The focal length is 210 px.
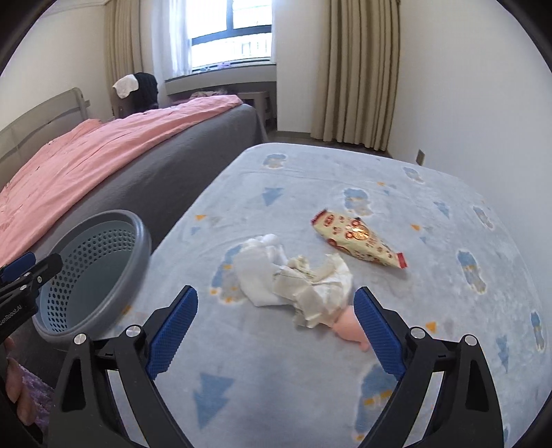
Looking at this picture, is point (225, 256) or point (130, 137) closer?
point (225, 256)

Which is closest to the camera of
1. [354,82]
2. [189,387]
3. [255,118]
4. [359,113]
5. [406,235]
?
[189,387]

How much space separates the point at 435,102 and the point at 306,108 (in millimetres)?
1214

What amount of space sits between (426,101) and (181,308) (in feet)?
4.79

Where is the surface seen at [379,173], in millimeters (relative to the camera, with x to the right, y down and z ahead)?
(231, -116, 428)

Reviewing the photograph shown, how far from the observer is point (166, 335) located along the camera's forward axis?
69 mm

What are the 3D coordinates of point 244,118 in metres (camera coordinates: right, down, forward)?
(-0.155, -0.521, 0.947)

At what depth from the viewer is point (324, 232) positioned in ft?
0.85

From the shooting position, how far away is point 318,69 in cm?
146.2

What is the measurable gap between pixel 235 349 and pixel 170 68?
2918 millimetres

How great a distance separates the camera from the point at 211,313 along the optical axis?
192 mm

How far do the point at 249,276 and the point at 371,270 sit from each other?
14.2 cm

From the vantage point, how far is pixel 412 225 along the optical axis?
0.959ft

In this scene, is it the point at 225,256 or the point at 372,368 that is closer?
the point at 372,368

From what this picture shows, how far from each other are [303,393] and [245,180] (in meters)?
0.35

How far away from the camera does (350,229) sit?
0.25 meters

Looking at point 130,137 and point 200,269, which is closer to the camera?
point 200,269

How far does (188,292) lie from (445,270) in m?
0.31

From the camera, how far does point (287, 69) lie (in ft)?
5.03

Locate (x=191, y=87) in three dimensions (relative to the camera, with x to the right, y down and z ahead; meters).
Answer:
(-0.978, -1.599, 1.961)

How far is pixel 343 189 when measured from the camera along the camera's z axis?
370 mm

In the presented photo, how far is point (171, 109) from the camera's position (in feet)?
2.54

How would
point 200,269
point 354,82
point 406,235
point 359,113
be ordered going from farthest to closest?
point 359,113 → point 354,82 → point 406,235 → point 200,269
